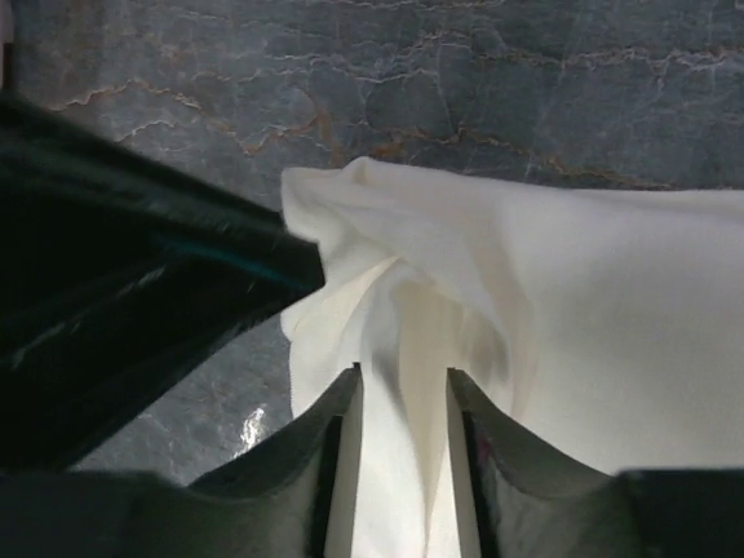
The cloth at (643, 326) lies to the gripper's right.
